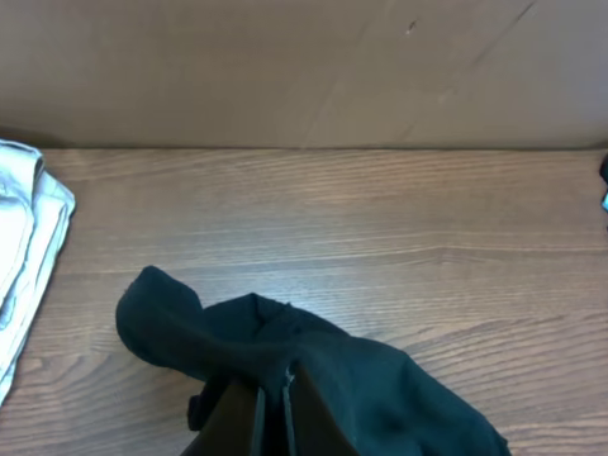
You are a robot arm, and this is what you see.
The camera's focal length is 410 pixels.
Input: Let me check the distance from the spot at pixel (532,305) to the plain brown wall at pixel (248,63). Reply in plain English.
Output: It comes to 47.2 centimetres.
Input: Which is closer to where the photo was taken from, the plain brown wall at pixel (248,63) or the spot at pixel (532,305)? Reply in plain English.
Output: The plain brown wall at pixel (248,63) is in front.
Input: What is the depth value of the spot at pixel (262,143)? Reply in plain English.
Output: The spot at pixel (262,143) sits about 55.0 centimetres away.
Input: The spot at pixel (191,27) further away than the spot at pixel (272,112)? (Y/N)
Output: N
